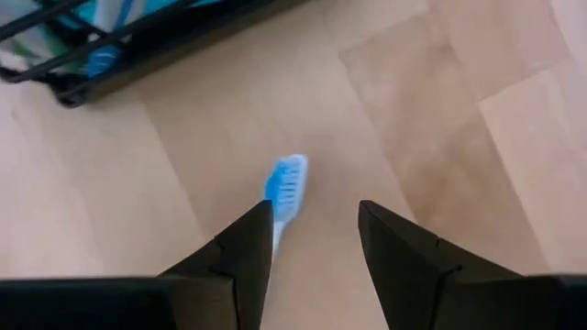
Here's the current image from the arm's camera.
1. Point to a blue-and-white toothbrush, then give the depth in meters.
[285, 187], 0.13 m
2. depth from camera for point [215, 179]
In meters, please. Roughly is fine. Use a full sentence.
The depth at point [215, 179] is 0.14 m.
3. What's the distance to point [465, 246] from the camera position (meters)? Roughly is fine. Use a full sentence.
Looking through the camera, point [465, 246] is about 0.14 m away.
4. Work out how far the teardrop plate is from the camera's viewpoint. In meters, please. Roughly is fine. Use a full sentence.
This image doesn't seem to have a teardrop plate in it.
